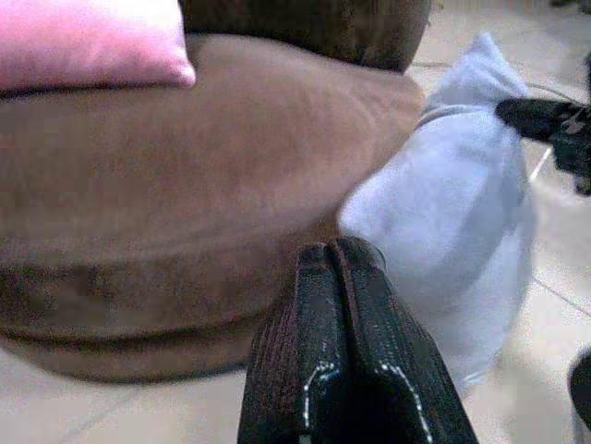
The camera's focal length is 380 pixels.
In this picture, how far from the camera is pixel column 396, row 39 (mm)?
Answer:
Depth: 566 mm.
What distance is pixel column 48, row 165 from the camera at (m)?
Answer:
I'd say 0.337 m.
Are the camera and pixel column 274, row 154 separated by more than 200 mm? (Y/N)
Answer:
Y
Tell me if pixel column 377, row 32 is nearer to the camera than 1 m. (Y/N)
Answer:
Y
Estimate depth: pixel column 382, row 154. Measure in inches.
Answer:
16.2 in or so.
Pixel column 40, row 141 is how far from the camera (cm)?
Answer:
Around 35.3 cm.
